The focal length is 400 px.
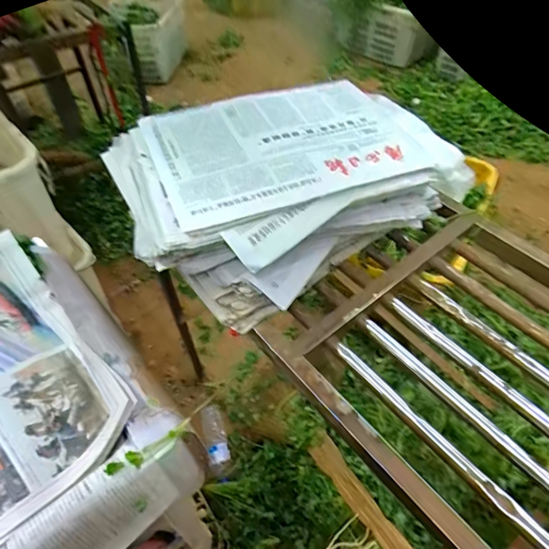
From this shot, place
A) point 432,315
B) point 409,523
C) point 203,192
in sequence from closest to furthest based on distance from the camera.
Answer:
point 203,192 < point 409,523 < point 432,315

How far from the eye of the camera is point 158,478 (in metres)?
0.460

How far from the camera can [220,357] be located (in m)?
1.440

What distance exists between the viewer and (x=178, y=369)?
1.376 metres

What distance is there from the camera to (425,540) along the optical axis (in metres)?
1.030

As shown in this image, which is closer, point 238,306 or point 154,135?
point 238,306

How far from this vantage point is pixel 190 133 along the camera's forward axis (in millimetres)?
637

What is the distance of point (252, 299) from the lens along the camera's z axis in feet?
1.793

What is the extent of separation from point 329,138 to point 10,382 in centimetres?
56.0

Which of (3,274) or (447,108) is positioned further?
(447,108)

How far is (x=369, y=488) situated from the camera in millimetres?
1077

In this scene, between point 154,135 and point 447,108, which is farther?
point 447,108

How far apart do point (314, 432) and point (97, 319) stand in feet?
2.375

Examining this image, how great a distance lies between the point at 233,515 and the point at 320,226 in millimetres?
894

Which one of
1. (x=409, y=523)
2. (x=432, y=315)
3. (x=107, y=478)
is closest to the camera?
(x=107, y=478)

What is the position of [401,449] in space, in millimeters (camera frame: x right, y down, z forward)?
(365, 501, 1153)

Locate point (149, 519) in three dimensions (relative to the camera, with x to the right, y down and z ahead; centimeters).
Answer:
(-14.4, 28.2, 46.3)

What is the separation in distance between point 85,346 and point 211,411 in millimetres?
824

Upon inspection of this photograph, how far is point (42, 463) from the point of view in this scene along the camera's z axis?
44.5cm

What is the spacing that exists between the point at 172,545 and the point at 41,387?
33.4 centimetres

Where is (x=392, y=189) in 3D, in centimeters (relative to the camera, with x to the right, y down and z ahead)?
(17.9, -12.8, 60.6)

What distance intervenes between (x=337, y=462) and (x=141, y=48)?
2157 mm

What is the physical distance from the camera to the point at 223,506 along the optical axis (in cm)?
108.0
